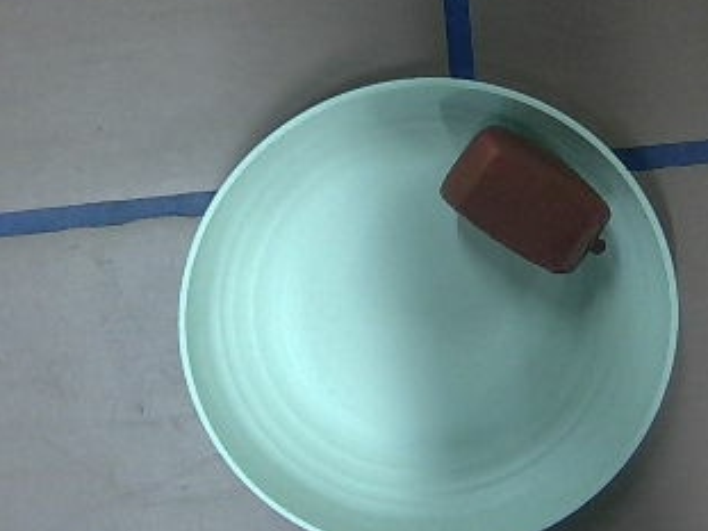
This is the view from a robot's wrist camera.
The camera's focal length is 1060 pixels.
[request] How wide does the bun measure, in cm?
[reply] About 4.0cm.
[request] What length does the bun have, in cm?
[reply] About 6.8cm.
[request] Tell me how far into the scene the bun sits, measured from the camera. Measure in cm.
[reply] About 39.2cm.
